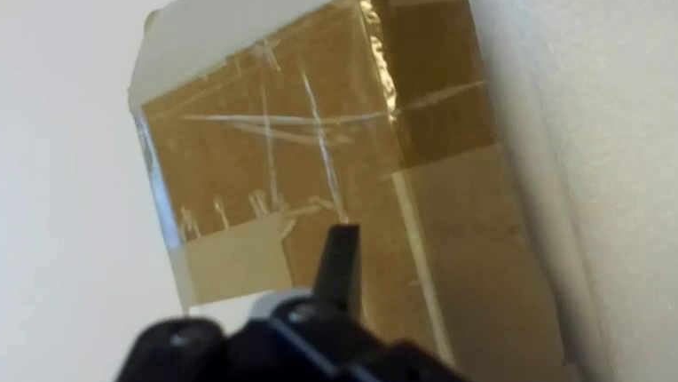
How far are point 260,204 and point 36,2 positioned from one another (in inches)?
8.79

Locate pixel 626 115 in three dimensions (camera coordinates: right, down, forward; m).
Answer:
(0.092, -0.024, 0.200)

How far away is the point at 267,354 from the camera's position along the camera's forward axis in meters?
0.12

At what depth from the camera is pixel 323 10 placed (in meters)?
0.19

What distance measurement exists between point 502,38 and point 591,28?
0.03 meters

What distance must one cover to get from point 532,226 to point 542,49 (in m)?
0.06

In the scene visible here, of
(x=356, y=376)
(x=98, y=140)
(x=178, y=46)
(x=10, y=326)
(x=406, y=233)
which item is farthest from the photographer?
(x=10, y=326)

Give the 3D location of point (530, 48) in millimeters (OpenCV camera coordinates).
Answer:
(65, -49, 215)

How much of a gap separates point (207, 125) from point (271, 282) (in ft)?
0.19

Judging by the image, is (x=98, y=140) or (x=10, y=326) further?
(x=10, y=326)

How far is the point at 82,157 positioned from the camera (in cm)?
35.1

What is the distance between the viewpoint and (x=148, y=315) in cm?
33.5

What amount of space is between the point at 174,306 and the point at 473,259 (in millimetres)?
187

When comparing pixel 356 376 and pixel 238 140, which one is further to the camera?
pixel 238 140

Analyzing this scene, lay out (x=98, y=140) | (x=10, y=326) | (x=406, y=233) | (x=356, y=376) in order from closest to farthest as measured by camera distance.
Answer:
(x=356, y=376) < (x=406, y=233) < (x=98, y=140) < (x=10, y=326)

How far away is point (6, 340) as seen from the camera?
1.329 ft

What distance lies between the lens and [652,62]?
0.19 meters

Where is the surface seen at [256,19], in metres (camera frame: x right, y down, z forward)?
(-0.025, -0.054, 0.206)

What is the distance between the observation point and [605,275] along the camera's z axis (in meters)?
0.21

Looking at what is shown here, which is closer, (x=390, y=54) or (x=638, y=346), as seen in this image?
(x=390, y=54)

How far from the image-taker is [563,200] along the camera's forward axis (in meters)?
0.21

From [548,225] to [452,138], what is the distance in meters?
0.06

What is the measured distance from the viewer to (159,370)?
0.10 m
